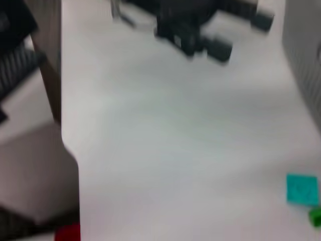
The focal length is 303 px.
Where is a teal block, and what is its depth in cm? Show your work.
Position in the image: (302, 189)
Opposite edges: (302, 174), (302, 205)
Span in pixels = 205 - 174 = 31 px
True span ~ 3.3 cm
Depth = focal length * true span / span in pixels = 303 * 3.3 / 31 = 32.3 cm
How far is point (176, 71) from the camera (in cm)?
48.5
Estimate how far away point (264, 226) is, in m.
0.331
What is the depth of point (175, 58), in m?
0.502
